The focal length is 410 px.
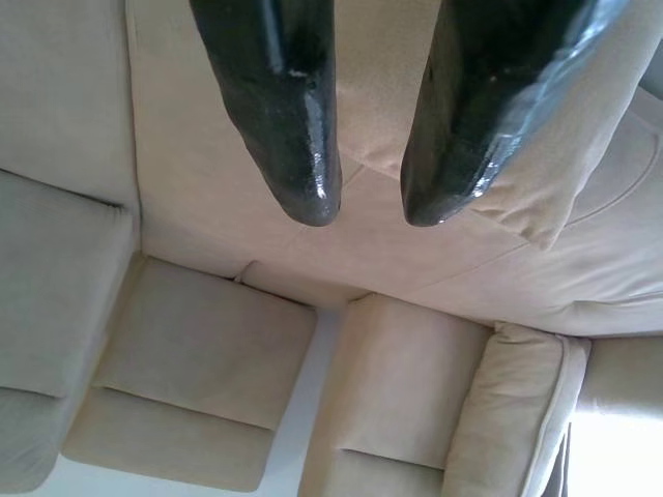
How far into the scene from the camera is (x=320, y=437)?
1028 millimetres

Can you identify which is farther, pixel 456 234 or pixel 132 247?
pixel 132 247

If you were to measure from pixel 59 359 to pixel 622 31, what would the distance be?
104.5cm

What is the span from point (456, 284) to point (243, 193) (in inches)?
18.00

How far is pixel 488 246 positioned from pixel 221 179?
44.7 centimetres

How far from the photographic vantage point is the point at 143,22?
1.392 ft

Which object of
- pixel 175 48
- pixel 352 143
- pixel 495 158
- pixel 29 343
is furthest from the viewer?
pixel 29 343

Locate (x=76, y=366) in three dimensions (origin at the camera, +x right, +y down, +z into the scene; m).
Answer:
(-0.547, 0.240, 0.887)

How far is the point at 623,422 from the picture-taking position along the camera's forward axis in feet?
3.34

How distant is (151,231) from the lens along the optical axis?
96.2cm

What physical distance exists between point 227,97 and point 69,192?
0.95m

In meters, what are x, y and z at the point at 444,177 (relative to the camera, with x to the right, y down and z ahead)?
(0.020, -0.014, 0.074)

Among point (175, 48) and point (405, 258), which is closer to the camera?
point (175, 48)

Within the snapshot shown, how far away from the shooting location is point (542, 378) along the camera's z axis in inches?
38.34

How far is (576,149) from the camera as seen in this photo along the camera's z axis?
298mm

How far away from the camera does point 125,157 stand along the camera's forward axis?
0.70 m

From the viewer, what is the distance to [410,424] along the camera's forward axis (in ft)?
3.35

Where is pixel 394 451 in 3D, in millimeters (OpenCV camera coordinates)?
(156, 487, 1018)

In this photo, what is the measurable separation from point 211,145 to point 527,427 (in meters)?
0.94

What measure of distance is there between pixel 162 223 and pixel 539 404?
963 mm

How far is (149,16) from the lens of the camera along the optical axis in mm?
415

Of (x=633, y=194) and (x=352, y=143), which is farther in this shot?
(x=633, y=194)

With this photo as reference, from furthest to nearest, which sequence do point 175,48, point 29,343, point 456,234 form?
point 29,343
point 456,234
point 175,48
